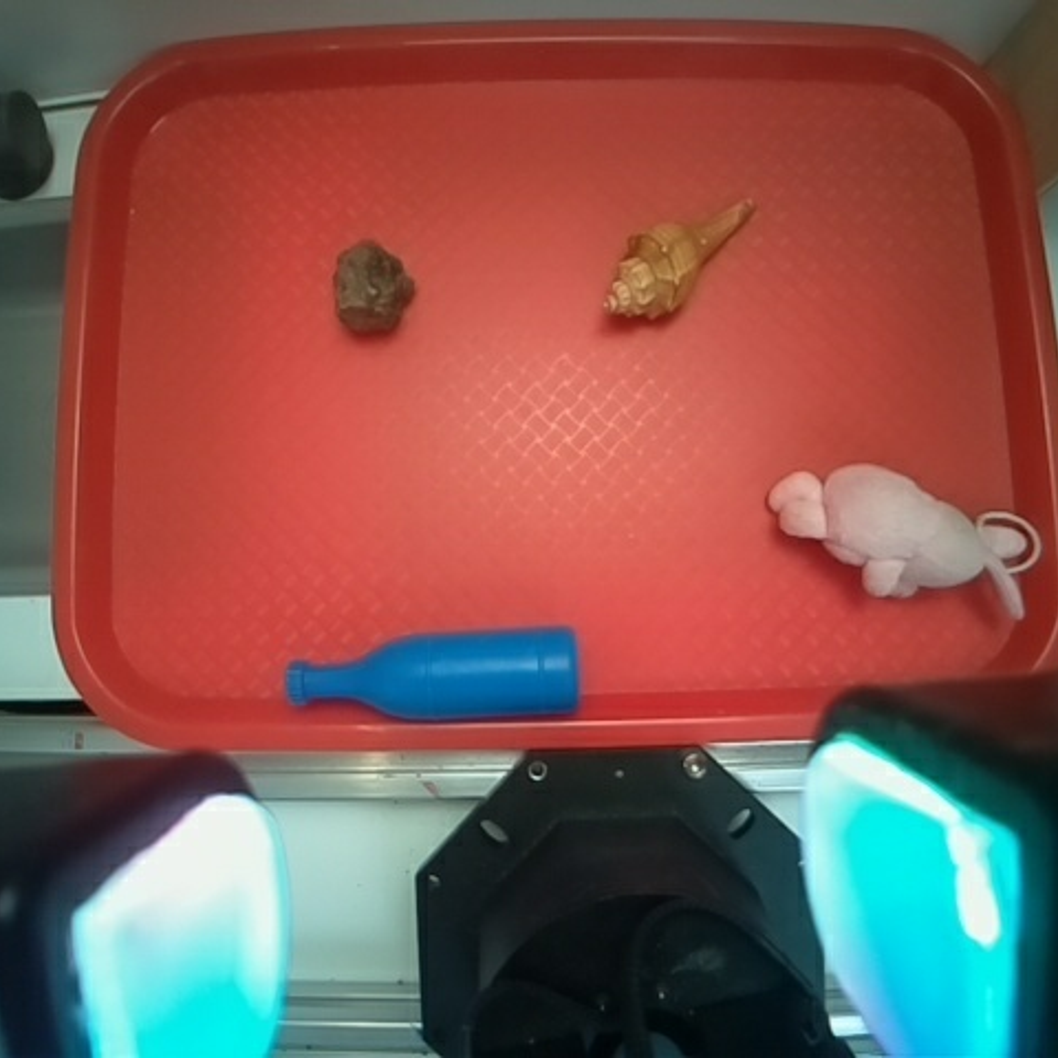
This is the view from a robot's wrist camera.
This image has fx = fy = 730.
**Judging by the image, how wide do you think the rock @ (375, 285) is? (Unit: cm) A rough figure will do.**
3 cm

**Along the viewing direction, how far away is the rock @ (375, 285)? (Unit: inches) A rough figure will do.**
11 in

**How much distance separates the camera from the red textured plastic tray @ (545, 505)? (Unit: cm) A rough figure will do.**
29 cm

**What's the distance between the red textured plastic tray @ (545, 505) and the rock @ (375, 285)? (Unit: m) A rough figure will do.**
0.11 m

